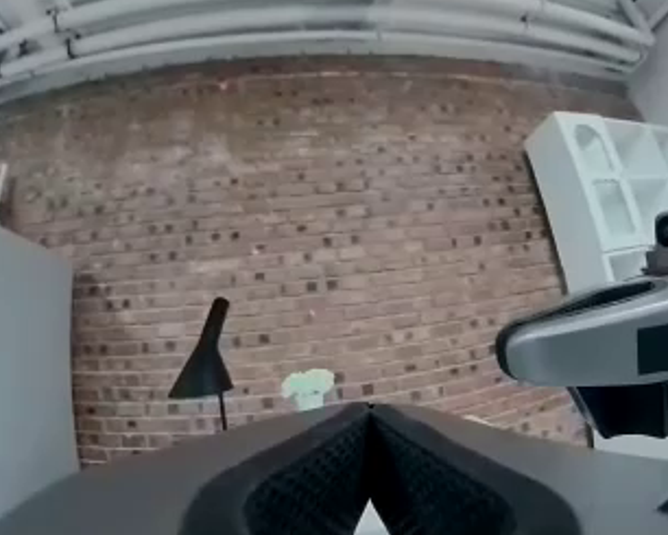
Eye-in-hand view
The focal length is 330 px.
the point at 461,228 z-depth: 4.5 feet
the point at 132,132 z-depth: 4.5 feet
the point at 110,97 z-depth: 4.6 feet
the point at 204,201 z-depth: 4.3 feet
